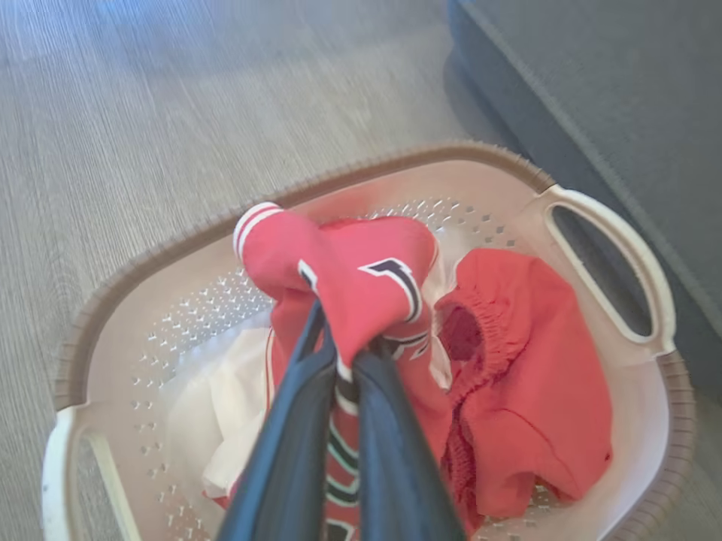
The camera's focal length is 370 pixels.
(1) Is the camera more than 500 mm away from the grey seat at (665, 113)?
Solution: nope
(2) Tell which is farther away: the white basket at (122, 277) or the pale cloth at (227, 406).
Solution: the pale cloth
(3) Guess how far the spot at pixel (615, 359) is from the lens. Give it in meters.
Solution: approximately 0.227 m
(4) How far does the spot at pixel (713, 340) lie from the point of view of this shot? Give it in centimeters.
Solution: approximately 25.9 cm
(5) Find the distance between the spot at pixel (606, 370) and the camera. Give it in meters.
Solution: approximately 0.232 m
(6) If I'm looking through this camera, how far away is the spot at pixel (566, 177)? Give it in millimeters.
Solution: approximately 316 mm
